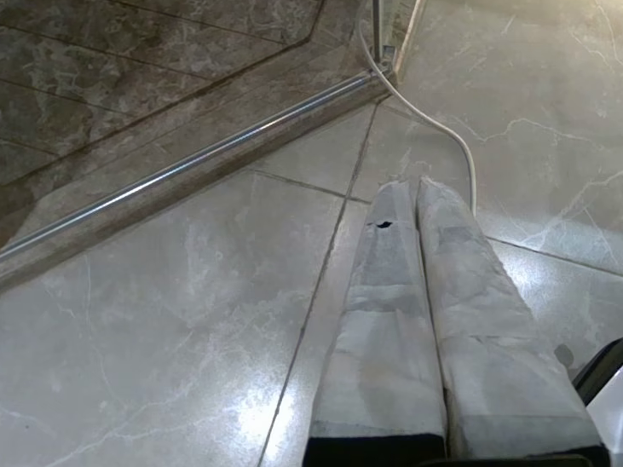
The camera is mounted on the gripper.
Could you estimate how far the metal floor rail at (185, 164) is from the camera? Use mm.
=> Around 708 millimetres
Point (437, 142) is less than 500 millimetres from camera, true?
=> No
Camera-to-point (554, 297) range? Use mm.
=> Around 658 millimetres
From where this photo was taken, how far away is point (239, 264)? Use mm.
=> Around 708 millimetres
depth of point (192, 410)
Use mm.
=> Around 673 millimetres
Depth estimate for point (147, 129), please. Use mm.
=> Around 747 millimetres
